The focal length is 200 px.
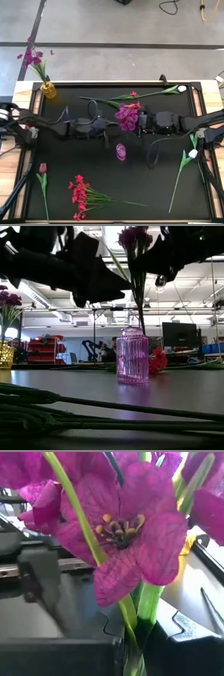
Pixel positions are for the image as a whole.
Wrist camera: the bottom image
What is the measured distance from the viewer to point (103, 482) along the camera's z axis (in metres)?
0.074

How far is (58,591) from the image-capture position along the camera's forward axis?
152 mm

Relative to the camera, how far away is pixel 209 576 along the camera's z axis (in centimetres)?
50.8

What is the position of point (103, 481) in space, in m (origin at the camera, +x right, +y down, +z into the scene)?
(-0.003, -0.030, 0.074)

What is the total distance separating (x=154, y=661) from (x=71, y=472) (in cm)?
7.5

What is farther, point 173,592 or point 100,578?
point 173,592

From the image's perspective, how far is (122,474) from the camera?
2.82 inches

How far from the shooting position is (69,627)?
0.145m

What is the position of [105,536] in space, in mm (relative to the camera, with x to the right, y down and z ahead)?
(-2, -11, 78)

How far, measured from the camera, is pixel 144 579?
0.073 m

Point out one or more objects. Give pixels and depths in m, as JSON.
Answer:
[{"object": "bloom", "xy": [126, 533], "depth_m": 0.076}]

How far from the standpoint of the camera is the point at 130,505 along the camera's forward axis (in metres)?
0.073

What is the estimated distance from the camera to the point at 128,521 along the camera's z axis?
75 millimetres

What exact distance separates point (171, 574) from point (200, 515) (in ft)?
0.076

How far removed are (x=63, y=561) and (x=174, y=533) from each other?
0.408 feet

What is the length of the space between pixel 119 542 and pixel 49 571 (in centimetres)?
8.9

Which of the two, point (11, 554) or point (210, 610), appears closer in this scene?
point (11, 554)

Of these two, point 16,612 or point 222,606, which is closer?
point 16,612
